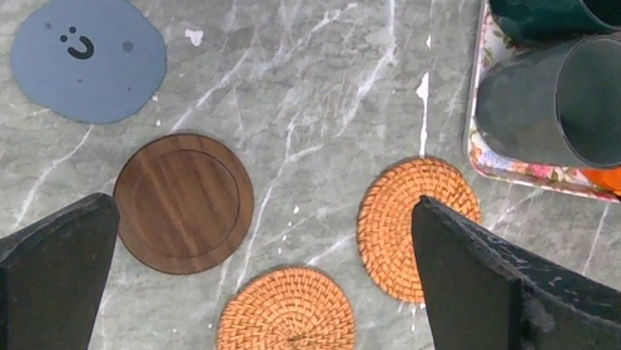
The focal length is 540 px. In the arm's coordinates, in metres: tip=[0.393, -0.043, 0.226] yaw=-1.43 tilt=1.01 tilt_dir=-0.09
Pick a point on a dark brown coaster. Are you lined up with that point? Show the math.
Dark brown coaster: at (183, 186)
Going straight down, the gripper lands at: (160, 192)
Offset right in the image ≈ 0.014 m
Offset up in the image ≈ 0.004 m
Image right, in the arm's axes = (cos(yaw), sin(yaw)) = (cos(-1.43), sin(-1.43)) = (0.140, -0.990)
Image up, in the arm's axes = (-sin(yaw), cos(yaw)) = (0.990, 0.140)
Move = offset right · image right + offset up · image up = 0.014 · (0.140, -0.990) + 0.004 · (0.990, 0.140) = (0.006, -0.013) m
New position = tip + move = (0.393, -0.043) + (0.006, -0.013) = (0.399, -0.056) m
Length of the move = √(0.006² + (-0.013)²) = 0.014 m
Lined up (within 0.02 m)? 0.014 < 0.02, so yes
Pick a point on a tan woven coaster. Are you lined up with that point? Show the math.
Tan woven coaster: at (286, 330)
Going straight down, the gripper lands at: (160, 192)
Offset right in the image ≈ 0.087 m
Offset up in the image ≈ -0.093 m
Image right, in the arm's axes = (cos(yaw), sin(yaw)) = (cos(-1.43), sin(-1.43)) = (0.140, -0.990)
Image up, in the arm's axes = (-sin(yaw), cos(yaw)) = (0.990, 0.140)
Move = offset right · image right + offset up · image up = 0.087 · (0.140, -0.990) + (-0.093) · (0.990, 0.140) = (-0.080, -0.099) m
New position = tip + move = (0.393, -0.043) + (-0.080, -0.099) = (0.313, -0.142) m
Length of the move = √((-0.080)² + (-0.099)²) = 0.127 m
Lined up (within 0.02 m)? 0.127 ≥ 0.02, so no
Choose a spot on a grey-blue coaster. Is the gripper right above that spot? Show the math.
Grey-blue coaster: at (90, 45)
Going straight down, the gripper lands at: (160, 192)
Offset right in the image ≈ -0.046 m
Offset up in the image ≈ 0.090 m
Image right, in the arm's axes = (cos(yaw), sin(yaw)) = (cos(-1.43), sin(-1.43)) = (0.140, -0.990)
Image up, in the arm's axes = (-sin(yaw), cos(yaw)) = (0.990, 0.140)
Move = offset right · image right + offset up · image up = -0.046 · (0.140, -0.990) + 0.090 · (0.990, 0.140) = (0.083, 0.058) m
New position = tip + move = (0.393, -0.043) + (0.083, 0.058) = (0.476, 0.015) m
Length of the move = √(0.083² + 0.058²) = 0.101 m
Lined up (within 0.02 m)? 0.101 ≥ 0.02, so no
